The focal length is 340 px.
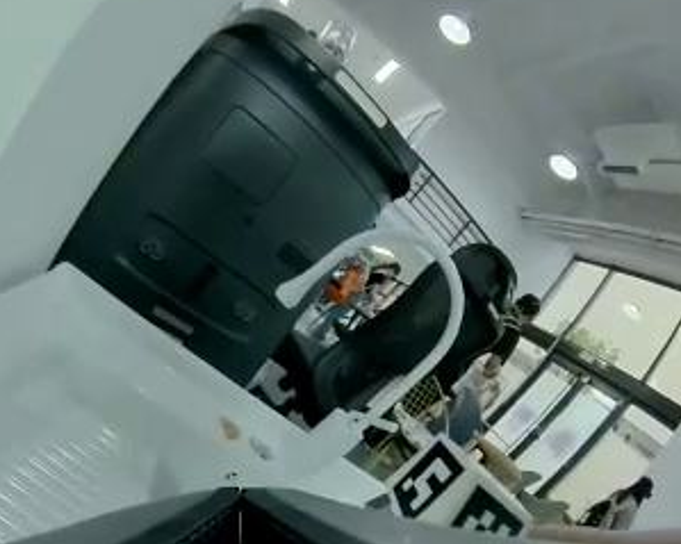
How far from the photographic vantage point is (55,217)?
33.7 centimetres

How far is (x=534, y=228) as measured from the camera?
6747 mm

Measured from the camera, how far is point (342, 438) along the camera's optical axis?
0.454 m

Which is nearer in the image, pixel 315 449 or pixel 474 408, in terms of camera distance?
pixel 315 449

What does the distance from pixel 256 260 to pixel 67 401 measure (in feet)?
1.525

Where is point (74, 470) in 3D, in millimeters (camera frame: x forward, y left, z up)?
(226, 245, -188)

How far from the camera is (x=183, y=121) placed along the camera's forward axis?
568mm

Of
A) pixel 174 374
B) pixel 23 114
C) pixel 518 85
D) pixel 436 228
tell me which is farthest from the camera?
pixel 436 228

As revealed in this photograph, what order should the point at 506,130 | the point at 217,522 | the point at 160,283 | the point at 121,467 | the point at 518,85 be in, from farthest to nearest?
the point at 506,130 > the point at 518,85 > the point at 160,283 > the point at 121,467 > the point at 217,522

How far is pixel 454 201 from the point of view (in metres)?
6.646

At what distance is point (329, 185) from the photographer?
2.379 ft

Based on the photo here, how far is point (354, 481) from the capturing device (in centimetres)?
54.2

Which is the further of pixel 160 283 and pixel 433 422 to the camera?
pixel 433 422

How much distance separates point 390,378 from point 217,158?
871 mm

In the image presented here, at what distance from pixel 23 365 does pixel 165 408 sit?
0.176m

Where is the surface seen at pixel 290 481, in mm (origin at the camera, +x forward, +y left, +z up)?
(430, 59, -296)

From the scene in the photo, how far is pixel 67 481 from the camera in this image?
0.688 ft

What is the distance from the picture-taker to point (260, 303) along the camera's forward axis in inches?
28.93

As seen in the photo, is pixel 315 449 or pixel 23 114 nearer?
pixel 23 114

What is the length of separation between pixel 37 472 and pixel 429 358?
0.478 meters

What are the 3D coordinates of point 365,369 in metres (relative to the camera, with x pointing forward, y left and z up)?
(1.131, -0.090, -0.321)

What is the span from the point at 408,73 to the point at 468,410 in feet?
18.426

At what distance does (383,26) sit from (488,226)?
3954mm
